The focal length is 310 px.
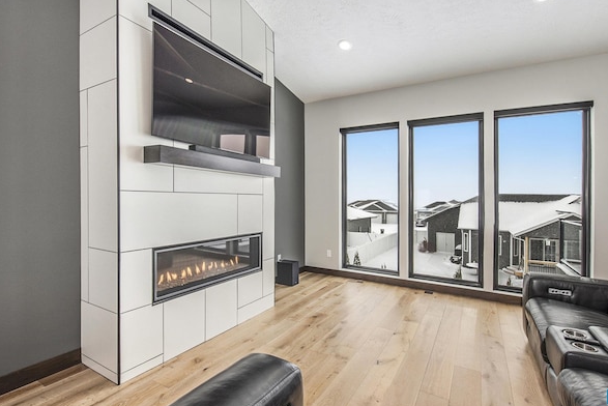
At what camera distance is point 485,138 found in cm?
386

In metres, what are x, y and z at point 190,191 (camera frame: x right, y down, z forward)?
(-0.95, -0.10, 2.59)

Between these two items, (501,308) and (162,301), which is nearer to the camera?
(162,301)

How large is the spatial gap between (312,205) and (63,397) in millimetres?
3795

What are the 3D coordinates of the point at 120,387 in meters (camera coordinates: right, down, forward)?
(-1.22, 1.23, 2.05)

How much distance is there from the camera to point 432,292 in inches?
161

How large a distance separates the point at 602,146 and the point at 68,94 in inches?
198

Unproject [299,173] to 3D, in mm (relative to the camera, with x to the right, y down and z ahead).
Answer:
(-66, -486, 5143)

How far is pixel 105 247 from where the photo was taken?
2190 mm

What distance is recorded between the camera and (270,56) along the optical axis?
3.64 meters

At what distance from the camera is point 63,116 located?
7.51 ft

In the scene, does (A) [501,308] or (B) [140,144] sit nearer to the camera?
(B) [140,144]

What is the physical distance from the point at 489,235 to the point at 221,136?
134 inches

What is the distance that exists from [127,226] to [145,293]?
51 centimetres

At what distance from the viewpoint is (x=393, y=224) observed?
181 inches

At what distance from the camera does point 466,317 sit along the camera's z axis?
3224mm

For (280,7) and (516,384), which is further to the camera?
(280,7)

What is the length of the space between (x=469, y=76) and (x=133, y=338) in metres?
4.57

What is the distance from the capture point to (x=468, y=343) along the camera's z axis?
2.64m

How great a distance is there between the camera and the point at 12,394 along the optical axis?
6.47 feet

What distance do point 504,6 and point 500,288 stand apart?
10.2ft

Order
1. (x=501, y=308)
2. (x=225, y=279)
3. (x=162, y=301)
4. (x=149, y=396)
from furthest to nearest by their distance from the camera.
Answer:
(x=501, y=308) > (x=225, y=279) > (x=162, y=301) > (x=149, y=396)

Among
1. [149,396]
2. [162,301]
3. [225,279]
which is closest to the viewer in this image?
[149,396]
